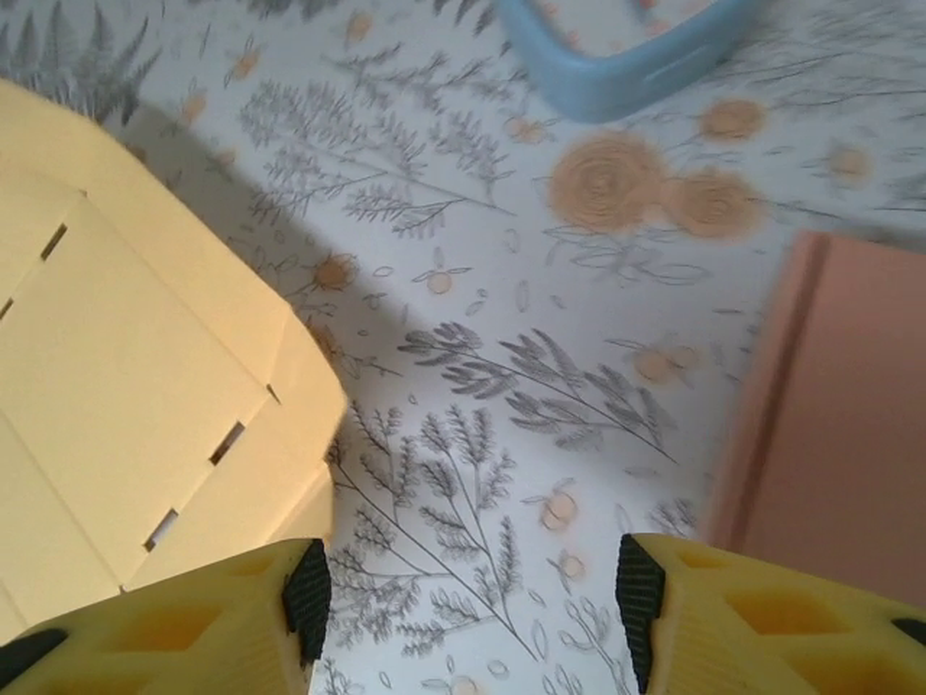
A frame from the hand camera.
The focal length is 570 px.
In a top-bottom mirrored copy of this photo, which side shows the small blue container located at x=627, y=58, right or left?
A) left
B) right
B) right
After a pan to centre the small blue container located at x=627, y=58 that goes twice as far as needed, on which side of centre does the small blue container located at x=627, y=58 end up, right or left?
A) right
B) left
B) left
